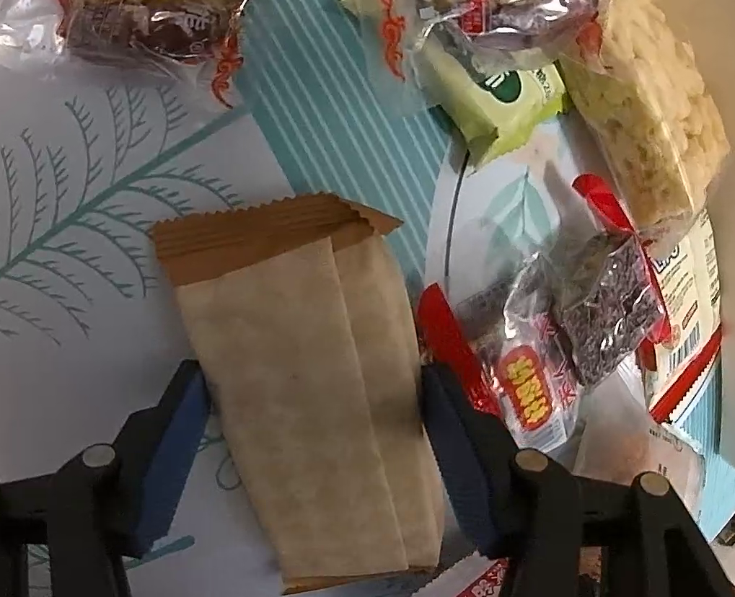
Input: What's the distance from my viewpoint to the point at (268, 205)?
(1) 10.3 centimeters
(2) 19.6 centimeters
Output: (1)
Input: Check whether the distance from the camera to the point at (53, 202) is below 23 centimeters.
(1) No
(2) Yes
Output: (2)
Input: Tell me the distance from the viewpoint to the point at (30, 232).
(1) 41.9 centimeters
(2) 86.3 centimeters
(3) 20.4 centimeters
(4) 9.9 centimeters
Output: (4)
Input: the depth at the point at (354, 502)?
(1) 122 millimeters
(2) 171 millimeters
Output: (1)
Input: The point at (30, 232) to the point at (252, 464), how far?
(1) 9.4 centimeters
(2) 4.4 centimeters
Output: (1)
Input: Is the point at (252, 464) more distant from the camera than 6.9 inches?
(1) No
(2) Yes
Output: (1)
